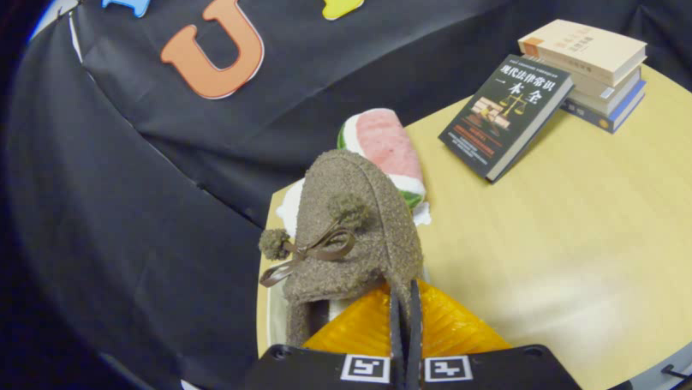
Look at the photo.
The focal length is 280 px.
depth of point [563, 284]
In mm, please.
=> 278
depth of the table near [615, 234]
In mm, please.
=> 253
depth of point [367, 328]
In mm, please.
=> 104
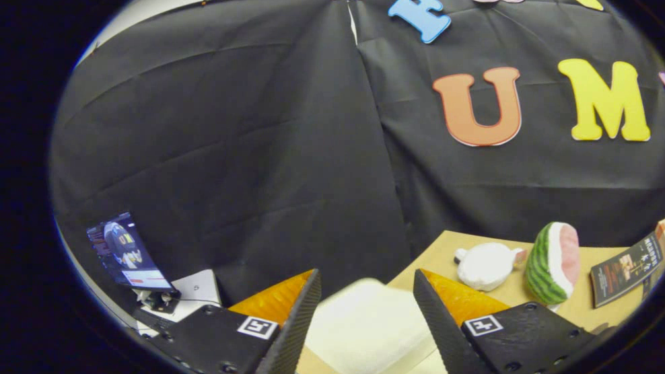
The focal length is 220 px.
depth of the tan desk near [433, 253]
In mm, please.
=> 686
depth of point [268, 111]
In mm, please.
=> 768
depth of point [305, 86]
In mm, please.
=> 795
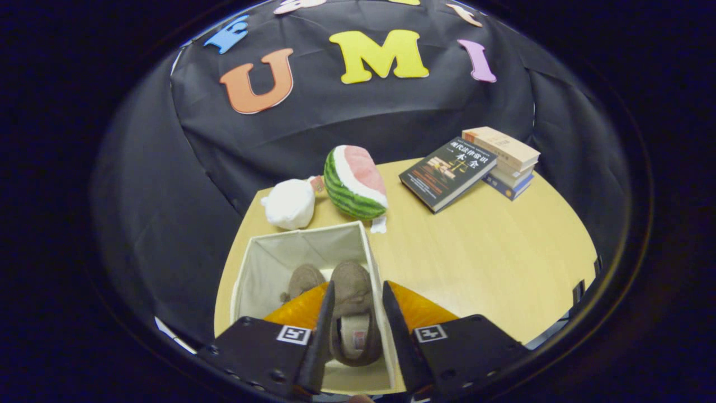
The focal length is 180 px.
depth of the plush watermelon slice near [354, 182]
In mm, please.
=> 418
depth of point [370, 94]
In mm, please.
=> 568
depth of the white plush toy near [289, 204]
In mm, please.
=> 440
